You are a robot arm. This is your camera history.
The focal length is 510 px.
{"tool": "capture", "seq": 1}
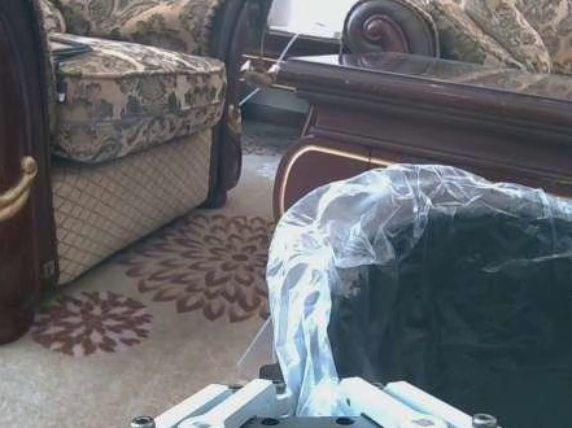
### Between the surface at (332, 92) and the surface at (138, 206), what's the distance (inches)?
~25.6 inches

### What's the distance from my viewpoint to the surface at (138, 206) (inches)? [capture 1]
~44.0 inches

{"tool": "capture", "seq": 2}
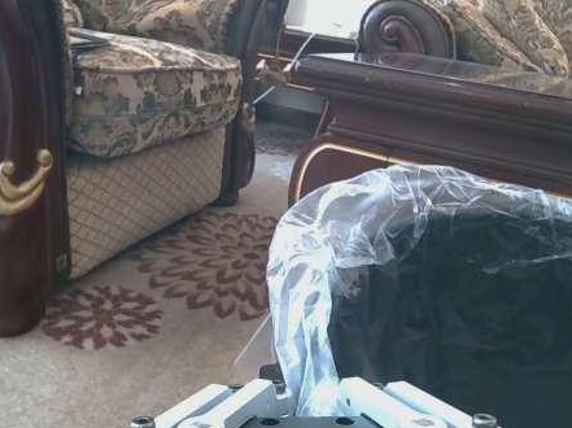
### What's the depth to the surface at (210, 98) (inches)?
~44.0 inches

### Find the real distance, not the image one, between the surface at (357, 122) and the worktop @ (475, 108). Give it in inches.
~5.4 inches

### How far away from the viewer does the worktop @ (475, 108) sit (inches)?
~21.8 inches

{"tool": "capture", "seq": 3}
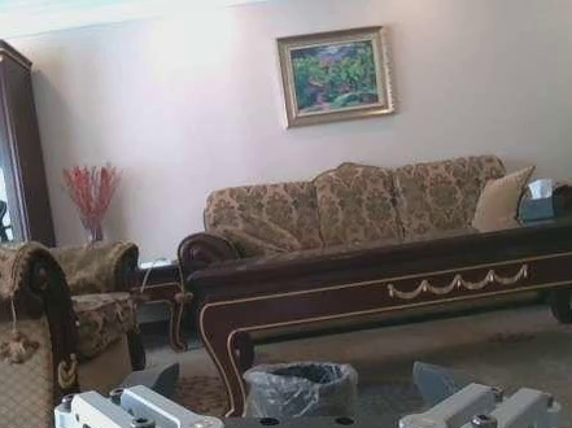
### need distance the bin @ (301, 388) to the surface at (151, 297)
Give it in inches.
~75.7 inches

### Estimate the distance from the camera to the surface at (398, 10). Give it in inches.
~149.5 inches

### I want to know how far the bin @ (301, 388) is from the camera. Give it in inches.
~40.9 inches

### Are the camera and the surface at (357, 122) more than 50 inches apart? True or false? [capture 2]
false

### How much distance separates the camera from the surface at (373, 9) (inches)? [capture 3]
~149.3 inches

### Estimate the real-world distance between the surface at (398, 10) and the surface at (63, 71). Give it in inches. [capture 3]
~96.0 inches

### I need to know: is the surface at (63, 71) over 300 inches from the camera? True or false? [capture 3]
false

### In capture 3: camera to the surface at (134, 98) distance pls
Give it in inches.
~144.9 inches

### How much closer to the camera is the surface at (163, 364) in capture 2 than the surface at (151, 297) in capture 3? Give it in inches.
77.6 inches

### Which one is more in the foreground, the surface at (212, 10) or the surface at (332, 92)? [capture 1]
the surface at (332, 92)

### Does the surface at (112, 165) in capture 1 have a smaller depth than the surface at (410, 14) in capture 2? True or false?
true

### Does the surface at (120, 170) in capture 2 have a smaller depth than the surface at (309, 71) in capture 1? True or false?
false

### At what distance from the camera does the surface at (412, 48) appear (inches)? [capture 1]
~65.9 inches

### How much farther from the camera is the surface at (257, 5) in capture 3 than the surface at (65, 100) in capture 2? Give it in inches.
116.5 inches

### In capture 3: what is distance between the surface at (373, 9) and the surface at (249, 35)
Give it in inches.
~35.5 inches

